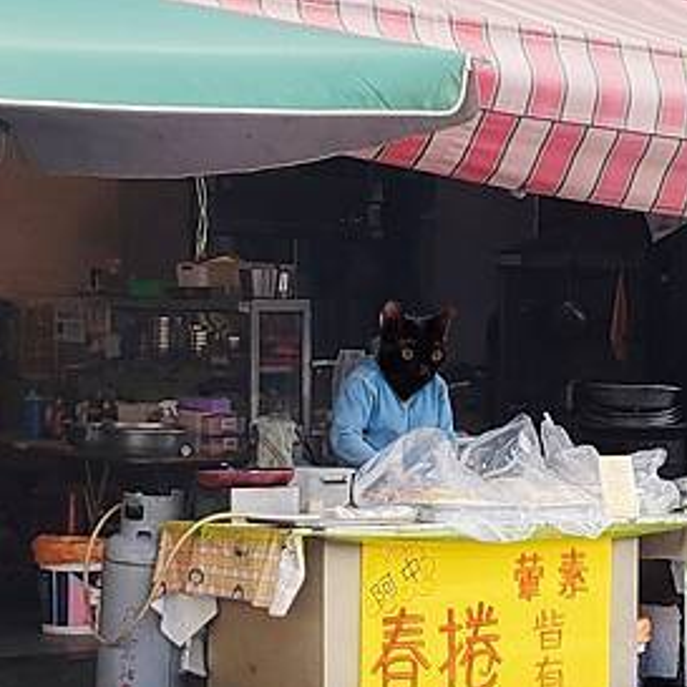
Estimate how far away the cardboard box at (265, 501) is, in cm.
825.8
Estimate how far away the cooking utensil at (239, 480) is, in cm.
852.3
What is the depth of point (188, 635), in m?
8.305
